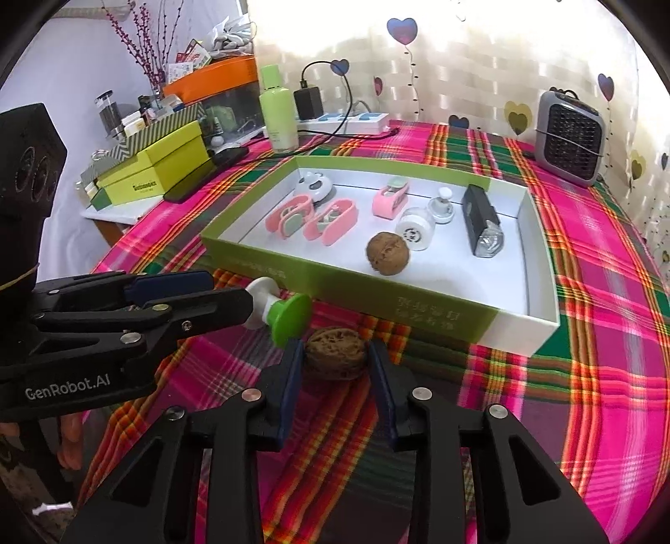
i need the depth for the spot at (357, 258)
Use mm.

about 185 mm

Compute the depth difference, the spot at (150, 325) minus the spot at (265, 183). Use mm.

about -154 mm

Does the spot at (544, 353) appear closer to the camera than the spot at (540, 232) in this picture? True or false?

true

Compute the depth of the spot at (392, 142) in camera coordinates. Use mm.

about 349 mm

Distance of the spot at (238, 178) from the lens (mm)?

about 330 mm

